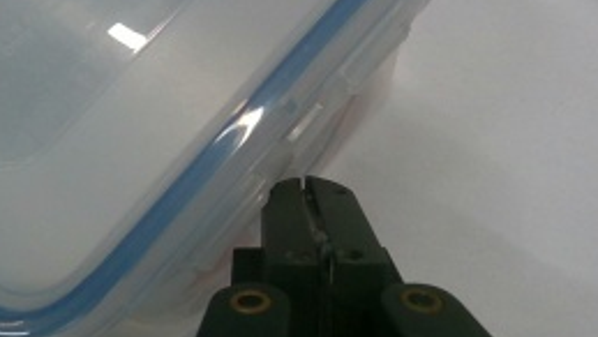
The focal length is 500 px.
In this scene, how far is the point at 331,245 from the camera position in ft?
0.268

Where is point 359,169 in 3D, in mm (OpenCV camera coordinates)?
(18, 0, 152)

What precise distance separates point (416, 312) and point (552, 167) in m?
0.099

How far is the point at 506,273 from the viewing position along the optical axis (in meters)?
0.137

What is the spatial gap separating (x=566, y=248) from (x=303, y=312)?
0.094m

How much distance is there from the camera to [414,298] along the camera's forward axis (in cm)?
7.3

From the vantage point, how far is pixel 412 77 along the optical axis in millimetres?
164

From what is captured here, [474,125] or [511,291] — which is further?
[474,125]

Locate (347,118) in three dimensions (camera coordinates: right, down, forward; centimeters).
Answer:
(1.5, -1.5, 15.9)

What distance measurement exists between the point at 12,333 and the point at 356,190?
0.099 meters

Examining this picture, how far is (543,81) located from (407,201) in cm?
5.7

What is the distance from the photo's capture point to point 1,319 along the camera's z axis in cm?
7.7

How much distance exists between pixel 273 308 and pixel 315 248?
0.017m

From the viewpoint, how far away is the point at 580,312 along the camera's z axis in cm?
13.2

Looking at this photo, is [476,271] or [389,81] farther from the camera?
[389,81]

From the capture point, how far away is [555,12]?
6.67 inches

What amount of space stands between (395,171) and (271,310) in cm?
9.1

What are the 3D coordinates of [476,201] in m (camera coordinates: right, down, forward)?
(0.050, 0.010, 0.146)

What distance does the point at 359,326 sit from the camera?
0.250 ft

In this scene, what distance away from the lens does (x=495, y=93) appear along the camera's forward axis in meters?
0.159

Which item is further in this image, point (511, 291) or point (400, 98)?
point (400, 98)
